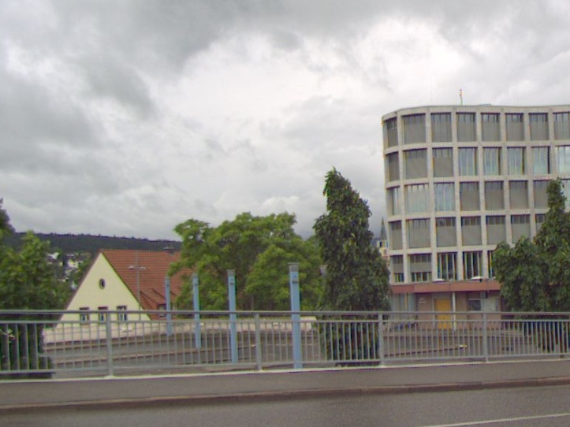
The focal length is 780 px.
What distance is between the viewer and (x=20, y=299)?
7574 millimetres

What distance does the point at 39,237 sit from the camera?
13.3 m

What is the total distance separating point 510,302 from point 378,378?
7510 millimetres

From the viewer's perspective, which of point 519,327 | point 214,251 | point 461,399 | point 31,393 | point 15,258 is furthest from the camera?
point 214,251

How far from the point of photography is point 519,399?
10200mm

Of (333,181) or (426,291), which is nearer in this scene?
(333,181)

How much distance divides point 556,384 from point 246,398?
5.01 m

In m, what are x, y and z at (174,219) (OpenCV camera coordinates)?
(-7.94, 0.49, 59.19)

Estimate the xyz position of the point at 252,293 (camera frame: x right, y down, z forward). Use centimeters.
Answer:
(-257, 651, 6594)

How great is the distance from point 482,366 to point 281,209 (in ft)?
154

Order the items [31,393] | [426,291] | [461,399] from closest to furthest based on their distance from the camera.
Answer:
1. [31,393]
2. [461,399]
3. [426,291]

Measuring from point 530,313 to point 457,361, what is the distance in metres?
2.70

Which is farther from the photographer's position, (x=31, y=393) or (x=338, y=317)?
(x=338, y=317)

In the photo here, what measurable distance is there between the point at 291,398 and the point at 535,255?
917 centimetres

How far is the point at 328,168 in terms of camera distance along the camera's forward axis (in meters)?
15.7

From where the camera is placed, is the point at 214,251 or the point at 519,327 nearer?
the point at 519,327

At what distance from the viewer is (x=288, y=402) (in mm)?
9990

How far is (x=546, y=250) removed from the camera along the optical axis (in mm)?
17709

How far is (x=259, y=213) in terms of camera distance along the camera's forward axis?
60170mm

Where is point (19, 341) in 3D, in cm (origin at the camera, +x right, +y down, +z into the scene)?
(-244, 116, 760)

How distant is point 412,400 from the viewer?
33.4 ft

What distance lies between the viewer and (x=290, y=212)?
60.1 metres

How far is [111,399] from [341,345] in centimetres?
593
